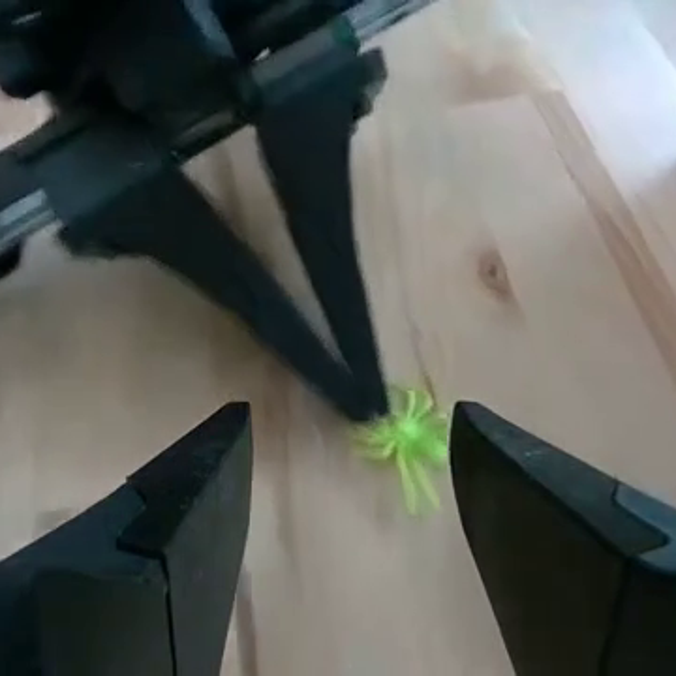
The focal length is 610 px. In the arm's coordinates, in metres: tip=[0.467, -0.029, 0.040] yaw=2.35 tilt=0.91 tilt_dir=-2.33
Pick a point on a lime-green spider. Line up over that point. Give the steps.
Lime-green spider: pixel (406, 438)
Where the gripper would land: (360, 504)
Error right in the picture ≈ 0.012 m
Error up in the picture ≈ 0.016 m
Picture right, in the arm's axes = (cos(yaw), sin(yaw)) = (cos(2.35), sin(2.35)) = (-0.703, 0.711)
Picture up, in the arm's axes = (-sin(yaw), cos(yaw)) = (-0.711, -0.703)
Move = error right · picture right + error up · picture up = 0.012 · (-0.703, 0.711) + 0.016 · (-0.711, -0.703) = (-0.020, -0.003) m
Goal = tip + move = (0.467, -0.029) + (-0.020, -0.003) = (0.447, -0.032) m
Distance to move = √((-0.020)² + (-0.003)²) = 0.02022 m
Lined up to begin with (within 0.02 m)? 0.02022 ≥ 0.02, so no
